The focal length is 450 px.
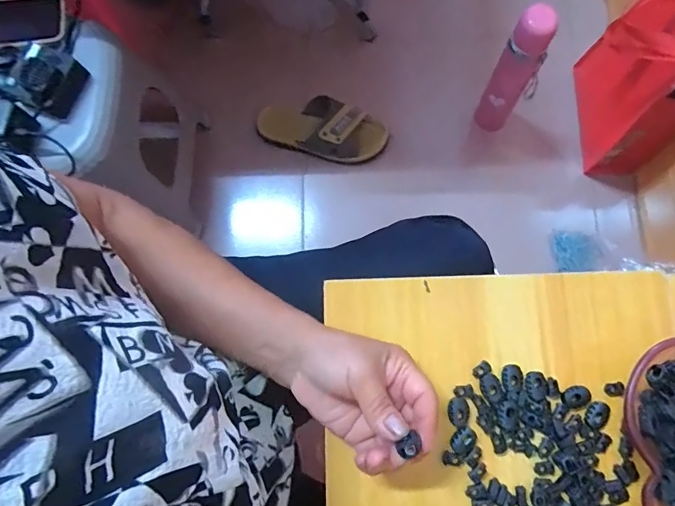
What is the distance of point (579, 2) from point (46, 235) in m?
1.350

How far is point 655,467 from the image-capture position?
280 mm

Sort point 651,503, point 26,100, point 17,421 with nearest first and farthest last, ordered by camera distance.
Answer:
point 17,421, point 651,503, point 26,100

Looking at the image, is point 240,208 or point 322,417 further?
point 240,208

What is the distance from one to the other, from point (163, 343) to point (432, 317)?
0.209 m

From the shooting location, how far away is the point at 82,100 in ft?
2.206

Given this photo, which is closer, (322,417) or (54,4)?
(322,417)

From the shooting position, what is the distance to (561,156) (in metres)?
0.912

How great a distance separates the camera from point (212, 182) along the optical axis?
93.4 centimetres

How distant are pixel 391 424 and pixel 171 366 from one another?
0.141 metres

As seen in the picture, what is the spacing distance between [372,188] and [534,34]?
39.9 centimetres

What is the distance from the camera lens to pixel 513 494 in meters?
0.332

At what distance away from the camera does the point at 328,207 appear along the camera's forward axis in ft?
3.138

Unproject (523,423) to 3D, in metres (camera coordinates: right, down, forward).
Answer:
(0.149, 0.136, 0.342)

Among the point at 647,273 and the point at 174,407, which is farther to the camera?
the point at 647,273

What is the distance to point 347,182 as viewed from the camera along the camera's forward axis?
937 mm

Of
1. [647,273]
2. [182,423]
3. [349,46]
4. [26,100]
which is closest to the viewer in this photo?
[182,423]

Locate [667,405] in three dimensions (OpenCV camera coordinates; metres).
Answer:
(0.238, 0.110, 0.299)

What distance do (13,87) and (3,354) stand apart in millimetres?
600

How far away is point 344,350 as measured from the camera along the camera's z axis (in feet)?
1.075

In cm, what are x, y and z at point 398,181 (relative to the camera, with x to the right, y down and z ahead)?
(12.8, -14.6, 92.2)

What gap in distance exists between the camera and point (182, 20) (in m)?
0.939

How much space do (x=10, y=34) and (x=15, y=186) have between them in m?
0.627
